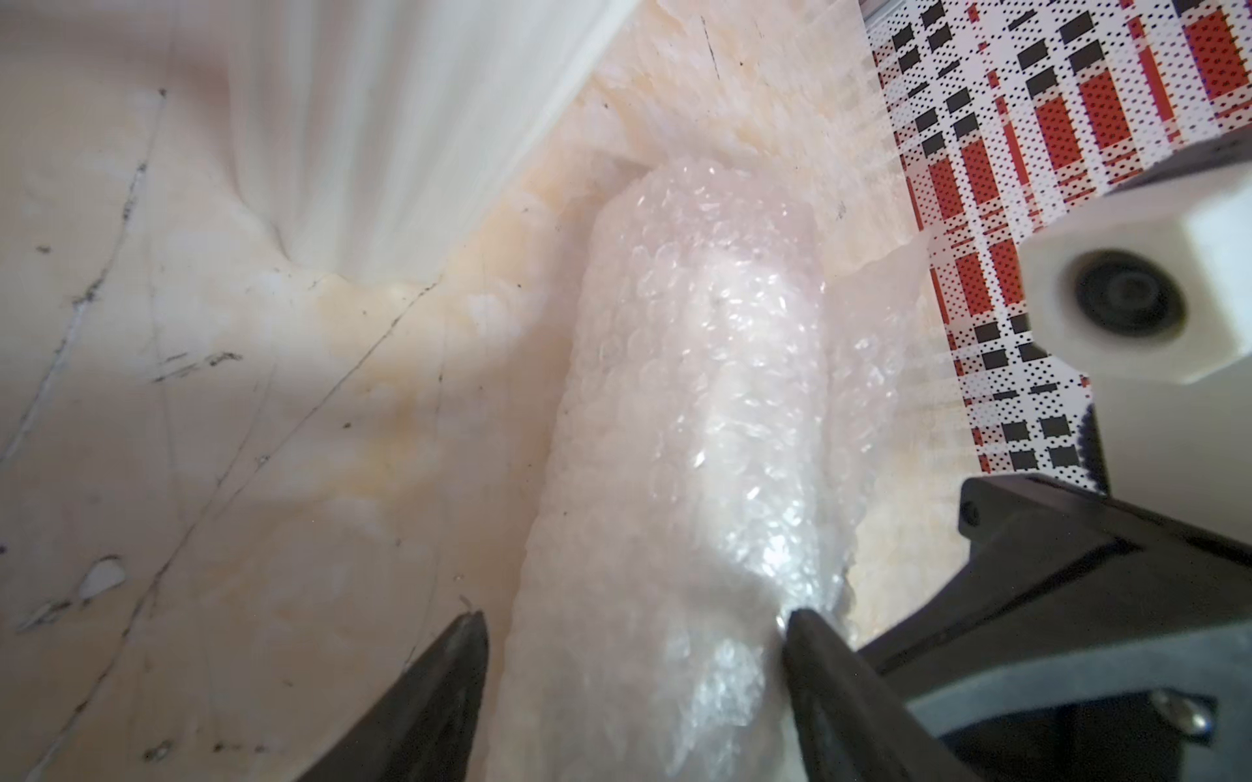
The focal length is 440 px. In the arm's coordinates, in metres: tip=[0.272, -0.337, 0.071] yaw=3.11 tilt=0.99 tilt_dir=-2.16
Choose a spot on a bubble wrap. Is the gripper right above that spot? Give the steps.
Bubble wrap: at (731, 380)
Spot straight below the gripper: (633, 635)
Offset right in the picture: about 0.022 m
Offset up in the picture: about 0.056 m
Picture right, in the arm's axes = (cos(yaw), sin(yaw)) = (cos(3.11), sin(3.11)) = (-1.000, 0.032)
Picture up, in the arm's axes = (-sin(yaw), cos(yaw)) = (-0.032, -1.000)
Move = offset right * picture right + offset up * picture up = 0.022 * (-1.000, 0.032) + 0.056 * (-0.032, -1.000) = (-0.024, -0.055) m
Target = tip + move = (0.272, -0.337) + (-0.024, -0.055) = (0.248, -0.392) m
Distance to move = sqrt((-0.024)^2 + (-0.055)^2) = 0.060 m
Lined up (within 0.02 m)? 0.060 >= 0.02, so no
